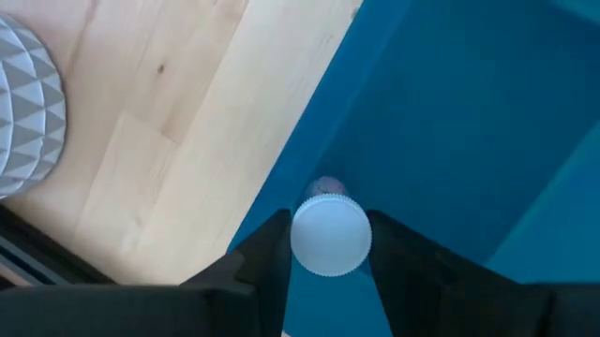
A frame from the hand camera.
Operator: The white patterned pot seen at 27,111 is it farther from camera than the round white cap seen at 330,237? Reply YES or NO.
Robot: YES.
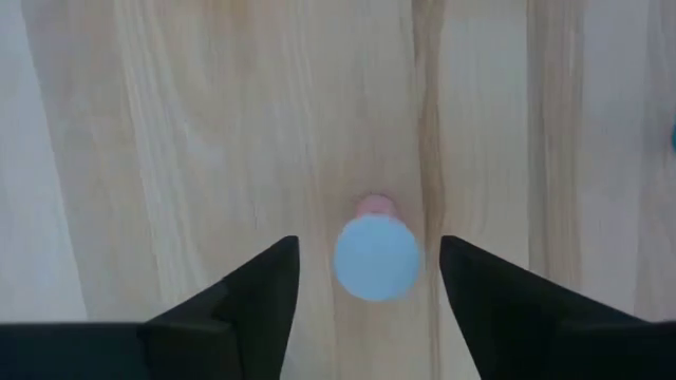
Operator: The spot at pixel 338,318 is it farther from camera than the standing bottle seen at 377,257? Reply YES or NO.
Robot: YES.
